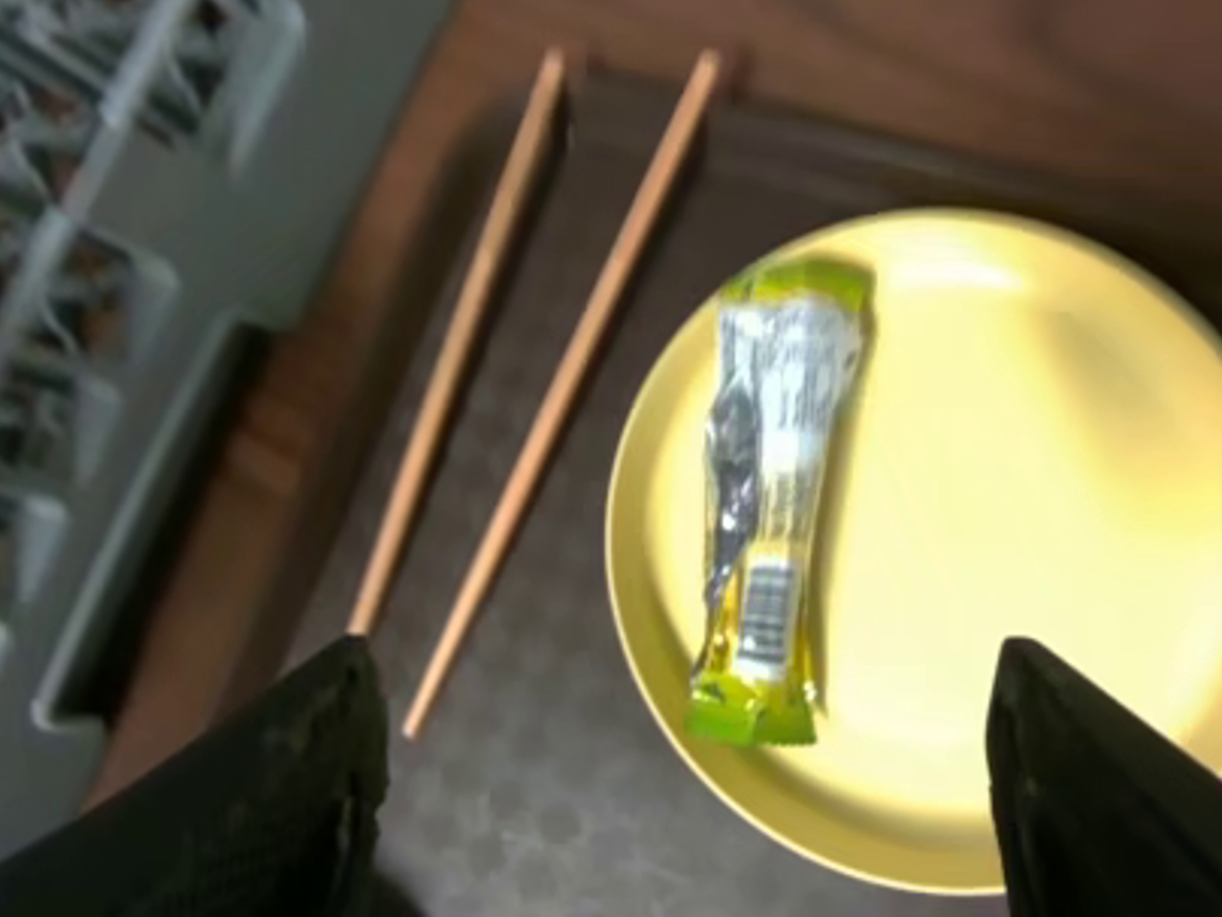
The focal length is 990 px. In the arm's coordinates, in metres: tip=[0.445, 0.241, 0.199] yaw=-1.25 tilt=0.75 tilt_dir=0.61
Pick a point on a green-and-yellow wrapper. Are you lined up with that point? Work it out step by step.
Green-and-yellow wrapper: at (793, 301)
Where the gripper would land if it went straight down: (856, 680)
Gap right in the picture ≈ -0.011 m
Gap up in the picture ≈ 0.107 m
Picture right, in the arm's axes = (cos(yaw), sin(yaw)) = (cos(-1.25), sin(-1.25)) = (0.315, -0.949)
Picture up, in the arm's axes = (-sin(yaw), cos(yaw)) = (0.949, 0.315)
Move = gap right · picture right + gap up · picture up = -0.011 · (0.315, -0.949) + 0.107 · (0.949, 0.315) = (0.098, 0.044) m
Target = tip + move = (0.445, 0.241) + (0.098, 0.044) = (0.543, 0.285) m
Length of the move = √(0.098² + 0.044²) = 0.107 m
Lined up (within 0.02 m)? 0.107 ≥ 0.02, so no
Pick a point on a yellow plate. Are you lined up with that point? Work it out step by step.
Yellow plate: at (1063, 509)
Where the gripper would land if it went straight down: (856, 680)
Gap right in the picture ≈ 0.060 m
Gap up in the picture ≈ 0.047 m
Picture right, in the arm's axes = (cos(yaw), sin(yaw)) = (cos(-1.25), sin(-1.25)) = (0.315, -0.949)
Picture up, in the arm's axes = (-sin(yaw), cos(yaw)) = (0.949, 0.315)
Move = gap right · picture right + gap up · picture up = 0.060 · (0.315, -0.949) + 0.047 · (0.949, 0.315) = (0.064, -0.042) m
Target = tip + move = (0.445, 0.241) + (0.064, -0.042) = (0.509, 0.199) m
Length of the move = √(0.064² + (-0.042)²) = 0.077 m
Lined up (within 0.02 m)? 0.077 ≥ 0.02, so no
